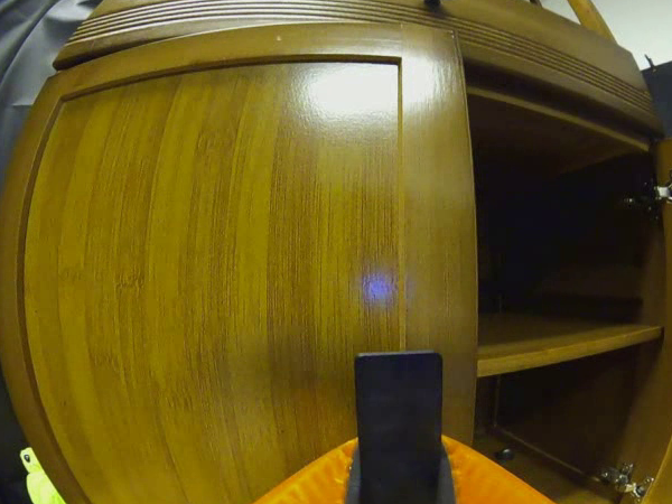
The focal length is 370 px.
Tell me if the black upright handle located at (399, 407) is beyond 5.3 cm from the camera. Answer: Yes.
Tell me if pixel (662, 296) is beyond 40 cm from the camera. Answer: No.
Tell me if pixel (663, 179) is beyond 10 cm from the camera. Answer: Yes.
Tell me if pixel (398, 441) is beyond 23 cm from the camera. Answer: No.
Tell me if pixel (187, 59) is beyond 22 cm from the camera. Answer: No.
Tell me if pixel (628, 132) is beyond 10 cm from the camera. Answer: Yes.
